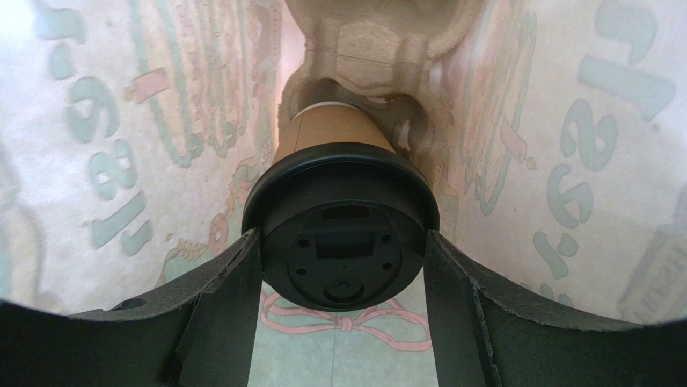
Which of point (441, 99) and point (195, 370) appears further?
point (441, 99)

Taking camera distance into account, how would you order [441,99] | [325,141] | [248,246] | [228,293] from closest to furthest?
[228,293] < [248,246] < [325,141] < [441,99]

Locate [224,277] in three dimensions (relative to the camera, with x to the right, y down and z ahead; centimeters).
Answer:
(-3.3, 2.1, 9.3)

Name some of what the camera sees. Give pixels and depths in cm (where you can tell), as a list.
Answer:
- takeout coffee [343, 242]: 13.8 cm
- pulp carrier [375, 48]
- printed paper bag [121, 121]

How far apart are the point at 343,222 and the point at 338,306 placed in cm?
4.8

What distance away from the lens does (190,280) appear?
3.58 inches

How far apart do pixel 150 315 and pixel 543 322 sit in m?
0.067

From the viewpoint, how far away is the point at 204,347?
78 mm

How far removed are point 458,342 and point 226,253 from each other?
76mm

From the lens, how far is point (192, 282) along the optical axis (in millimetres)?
89

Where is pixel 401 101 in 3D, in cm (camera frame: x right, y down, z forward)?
(3.7, -6.8, 24.7)

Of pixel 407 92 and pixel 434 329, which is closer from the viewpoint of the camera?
pixel 434 329

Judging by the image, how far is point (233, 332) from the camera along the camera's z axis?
0.322ft

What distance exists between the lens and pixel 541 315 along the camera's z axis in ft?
0.215

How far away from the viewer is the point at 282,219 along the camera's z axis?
0.420ft

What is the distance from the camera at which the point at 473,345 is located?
3.36 inches

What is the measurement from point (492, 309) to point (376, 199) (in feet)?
0.197

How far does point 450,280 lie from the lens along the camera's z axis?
10.5cm
